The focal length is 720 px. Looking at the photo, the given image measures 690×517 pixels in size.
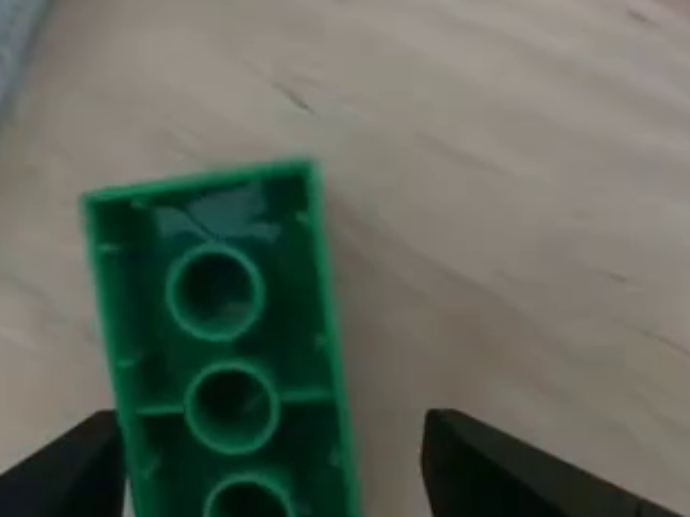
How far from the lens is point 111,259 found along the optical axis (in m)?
0.095

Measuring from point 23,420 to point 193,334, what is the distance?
0.164ft

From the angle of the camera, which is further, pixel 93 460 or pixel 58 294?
pixel 58 294

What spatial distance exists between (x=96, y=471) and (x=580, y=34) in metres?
0.091

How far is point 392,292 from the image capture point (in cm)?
11.7

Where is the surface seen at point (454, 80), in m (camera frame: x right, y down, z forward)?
(0.016, -0.026, 0.114)

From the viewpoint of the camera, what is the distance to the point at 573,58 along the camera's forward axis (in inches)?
4.50

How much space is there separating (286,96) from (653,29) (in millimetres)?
53

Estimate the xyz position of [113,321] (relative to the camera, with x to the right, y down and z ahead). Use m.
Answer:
(-0.031, 0.008, 0.093)

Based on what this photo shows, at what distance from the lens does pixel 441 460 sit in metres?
0.102

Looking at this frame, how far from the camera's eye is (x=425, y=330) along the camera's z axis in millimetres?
117

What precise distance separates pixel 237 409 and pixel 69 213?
0.046 metres

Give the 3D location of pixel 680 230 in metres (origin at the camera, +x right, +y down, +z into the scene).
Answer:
(0.048, -0.004, 0.116)

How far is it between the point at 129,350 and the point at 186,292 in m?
0.011

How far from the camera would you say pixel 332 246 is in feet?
0.382

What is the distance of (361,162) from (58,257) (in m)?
0.053

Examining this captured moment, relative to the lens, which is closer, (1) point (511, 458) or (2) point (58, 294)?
(1) point (511, 458)

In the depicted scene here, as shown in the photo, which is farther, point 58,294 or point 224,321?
point 58,294

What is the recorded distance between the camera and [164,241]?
4.01 inches

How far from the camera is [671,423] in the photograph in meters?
0.118

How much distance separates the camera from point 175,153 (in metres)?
0.115
